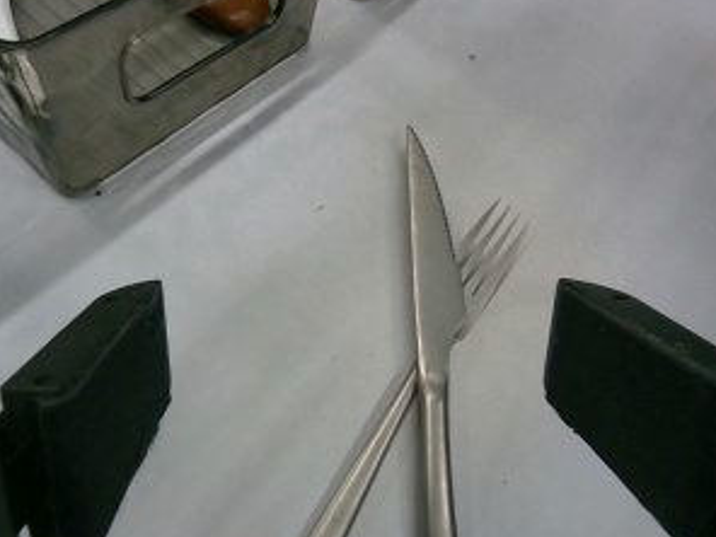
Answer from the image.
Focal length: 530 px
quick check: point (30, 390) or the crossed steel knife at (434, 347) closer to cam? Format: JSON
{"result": "point (30, 390)"}
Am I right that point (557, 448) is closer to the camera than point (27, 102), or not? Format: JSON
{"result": false}
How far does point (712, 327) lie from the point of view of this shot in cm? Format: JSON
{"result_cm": 25.5}
